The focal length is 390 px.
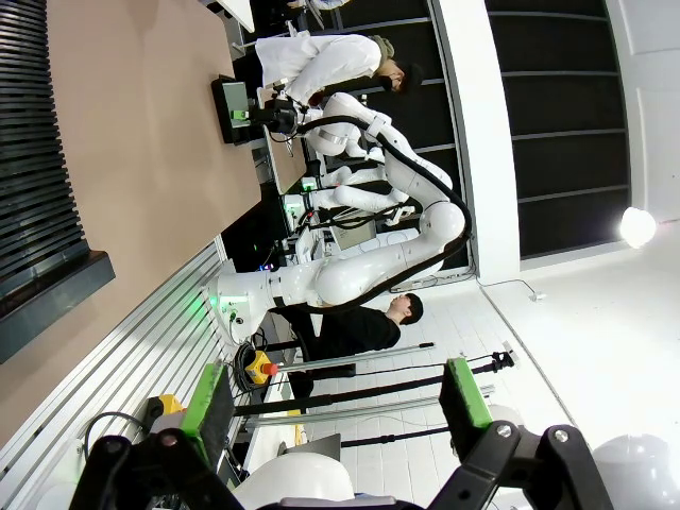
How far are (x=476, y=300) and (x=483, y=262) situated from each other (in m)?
0.538

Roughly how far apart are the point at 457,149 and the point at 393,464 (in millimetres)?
3822

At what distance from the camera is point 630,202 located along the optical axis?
4.793 metres

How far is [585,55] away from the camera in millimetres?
4064

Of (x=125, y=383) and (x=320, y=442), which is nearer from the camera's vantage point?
(x=125, y=383)

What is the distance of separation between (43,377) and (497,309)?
15.131ft

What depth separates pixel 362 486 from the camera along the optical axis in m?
2.542

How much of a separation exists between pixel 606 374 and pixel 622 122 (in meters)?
3.880

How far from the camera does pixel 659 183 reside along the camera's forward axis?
4.010 m

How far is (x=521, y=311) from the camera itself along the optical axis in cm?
421.2

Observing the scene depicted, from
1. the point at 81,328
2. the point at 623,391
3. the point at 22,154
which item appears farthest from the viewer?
the point at 623,391

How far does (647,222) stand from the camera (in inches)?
91.44

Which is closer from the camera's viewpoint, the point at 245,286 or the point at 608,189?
the point at 245,286

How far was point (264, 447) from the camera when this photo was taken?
1.040 meters

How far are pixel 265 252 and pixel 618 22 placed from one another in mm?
5714

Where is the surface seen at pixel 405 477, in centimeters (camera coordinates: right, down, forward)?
(49.4, 162.4, 254.3)

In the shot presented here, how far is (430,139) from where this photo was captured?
187.02 inches

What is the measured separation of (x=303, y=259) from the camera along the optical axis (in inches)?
87.51

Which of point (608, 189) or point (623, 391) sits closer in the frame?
point (623, 391)

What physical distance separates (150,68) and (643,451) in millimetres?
888

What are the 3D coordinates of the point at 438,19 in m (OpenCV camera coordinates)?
(1.229, -2.998, 4.027)

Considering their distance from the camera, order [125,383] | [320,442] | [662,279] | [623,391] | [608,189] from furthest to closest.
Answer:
[608,189], [662,279], [623,391], [320,442], [125,383]

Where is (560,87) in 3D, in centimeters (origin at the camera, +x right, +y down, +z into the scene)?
(301.4, -236.1, 427.2)
